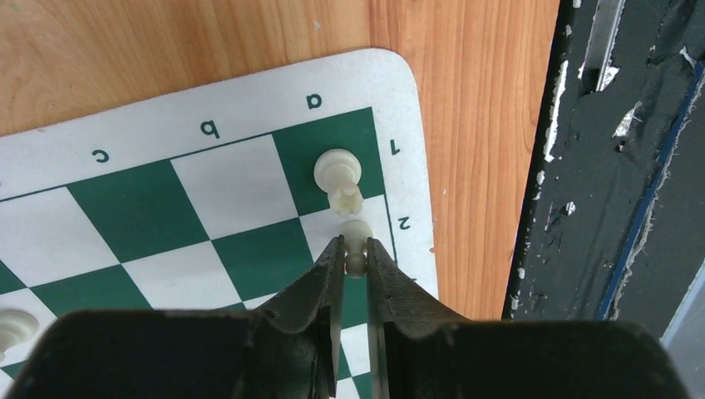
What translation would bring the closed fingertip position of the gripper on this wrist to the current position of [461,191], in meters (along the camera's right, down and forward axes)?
(0.047, -0.022, 0.009)

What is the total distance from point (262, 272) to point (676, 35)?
0.19 metres

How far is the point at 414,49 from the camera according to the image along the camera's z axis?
0.12 m

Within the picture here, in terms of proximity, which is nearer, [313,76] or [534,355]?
[534,355]

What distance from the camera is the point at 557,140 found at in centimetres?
15.5

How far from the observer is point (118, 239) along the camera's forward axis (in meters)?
0.14

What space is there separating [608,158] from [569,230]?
0.133ft

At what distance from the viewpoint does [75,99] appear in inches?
4.45

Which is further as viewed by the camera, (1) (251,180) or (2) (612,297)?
(2) (612,297)

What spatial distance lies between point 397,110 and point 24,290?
0.16 m

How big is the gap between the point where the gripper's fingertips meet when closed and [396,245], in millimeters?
25

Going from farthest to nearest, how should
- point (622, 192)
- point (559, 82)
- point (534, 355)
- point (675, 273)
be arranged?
1. point (675, 273)
2. point (622, 192)
3. point (559, 82)
4. point (534, 355)

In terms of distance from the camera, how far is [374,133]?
0.445 ft

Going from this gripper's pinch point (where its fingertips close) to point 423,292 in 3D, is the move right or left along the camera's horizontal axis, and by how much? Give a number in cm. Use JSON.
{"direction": "right", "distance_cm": 1.8}

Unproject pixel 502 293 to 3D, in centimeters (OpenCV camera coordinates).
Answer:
(8.0, 5.0, 19.9)

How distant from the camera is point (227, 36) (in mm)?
112

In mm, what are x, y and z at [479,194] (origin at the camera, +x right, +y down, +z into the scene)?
(54, -4, 161)

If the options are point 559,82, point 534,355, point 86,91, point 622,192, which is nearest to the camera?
point 534,355

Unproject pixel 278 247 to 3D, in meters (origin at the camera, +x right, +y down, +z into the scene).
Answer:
(-0.035, 0.019, 0.154)

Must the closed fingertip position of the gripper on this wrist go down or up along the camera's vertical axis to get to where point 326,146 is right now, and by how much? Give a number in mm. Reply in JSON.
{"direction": "up", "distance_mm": 38}

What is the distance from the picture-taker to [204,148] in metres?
0.13

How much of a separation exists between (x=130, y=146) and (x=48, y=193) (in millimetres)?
35

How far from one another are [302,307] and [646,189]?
187 mm

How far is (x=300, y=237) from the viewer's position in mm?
153

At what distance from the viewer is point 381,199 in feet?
0.50

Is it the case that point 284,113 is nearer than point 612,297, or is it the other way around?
point 284,113

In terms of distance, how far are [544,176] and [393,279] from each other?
0.10 meters
